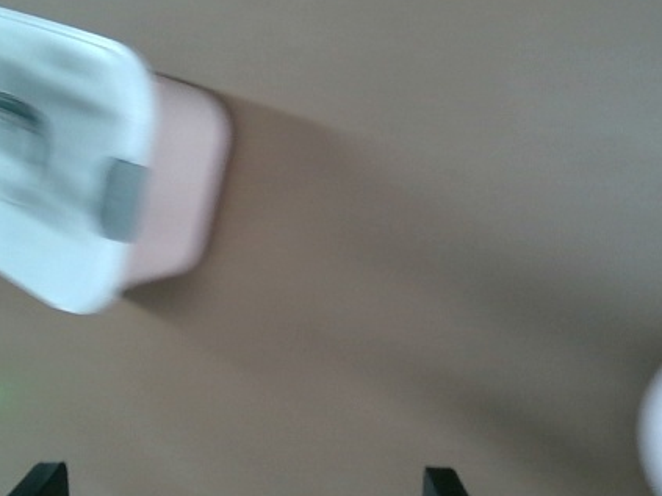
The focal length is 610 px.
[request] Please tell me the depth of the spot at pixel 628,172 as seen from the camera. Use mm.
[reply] 444 mm.
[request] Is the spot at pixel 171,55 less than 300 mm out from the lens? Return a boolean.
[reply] False
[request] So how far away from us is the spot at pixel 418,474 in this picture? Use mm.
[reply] 528 mm.
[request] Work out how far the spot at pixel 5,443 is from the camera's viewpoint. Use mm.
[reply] Somewhere near 814 mm.
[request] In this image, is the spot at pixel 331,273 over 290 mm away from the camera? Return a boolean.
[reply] True
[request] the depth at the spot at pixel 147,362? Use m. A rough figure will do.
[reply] Close to 0.68 m.
